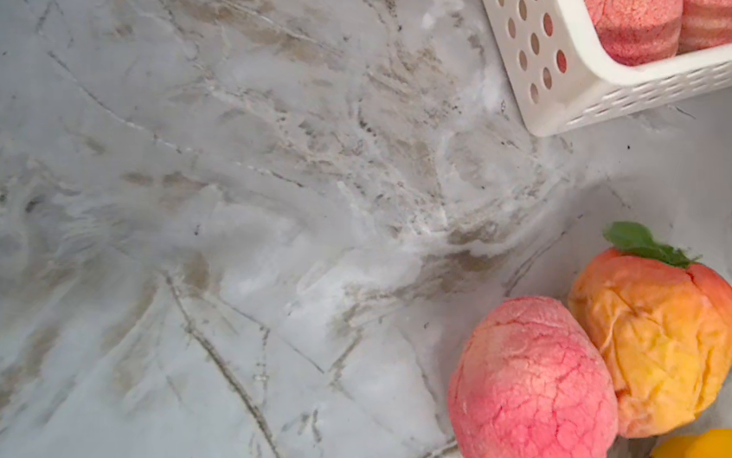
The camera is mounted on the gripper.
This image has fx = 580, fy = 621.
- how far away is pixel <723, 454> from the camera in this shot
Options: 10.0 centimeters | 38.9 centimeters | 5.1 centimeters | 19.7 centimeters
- 19.7 centimeters
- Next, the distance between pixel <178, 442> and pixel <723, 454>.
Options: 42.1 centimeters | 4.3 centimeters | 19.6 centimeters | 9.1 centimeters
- 19.6 centimeters
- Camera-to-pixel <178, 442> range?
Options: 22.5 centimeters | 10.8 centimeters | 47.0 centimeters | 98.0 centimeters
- 22.5 centimeters
